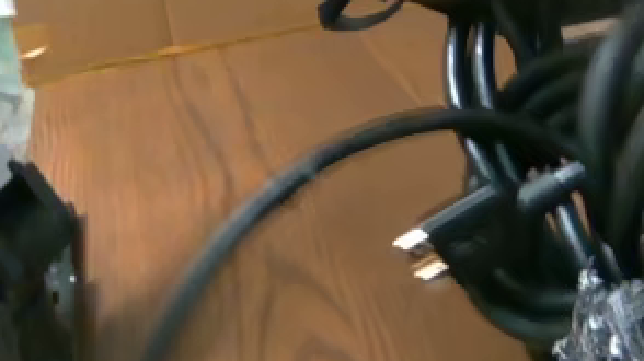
Am I right that point (318,36) is closer to the camera than point (292,294), or not? Answer yes or no.
No.
Find the depth of point (570,125). (in inches) Roughly is fine.
6 in.
From the camera's point of view, how much farther is point (200,261) than point (636,180) in inches? Roughly is fine.
20 in.
What's the z-distance of point (99,33) from the camera in inches? Roughly is fine.
38 in.
please estimate depth for point (44,127)
(in inches) Roughly is fine.
34 in.
I need the actual distance from point (292,294) to point (99,33), not the on-screen one. (in inches) Roughly is fine.
23 in.
Distance from point (318,36) to point (636,180) in inches? Roughly is fine.
37 in.
Please determine how far apart point (570,125) and point (200,261) are. (in inches) Roughly is fine.
20 in.
